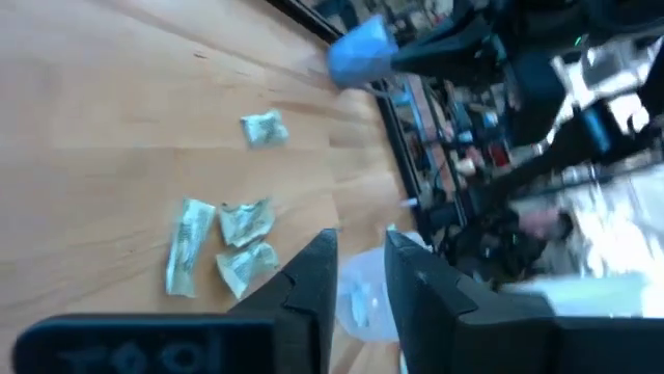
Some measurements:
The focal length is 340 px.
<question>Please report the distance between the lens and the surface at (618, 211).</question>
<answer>That's 3.869 metres.</answer>
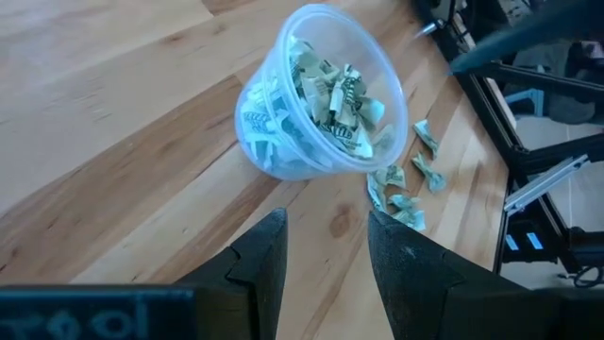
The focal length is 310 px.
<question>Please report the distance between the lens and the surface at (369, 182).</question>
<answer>That's 0.301 metres.</answer>
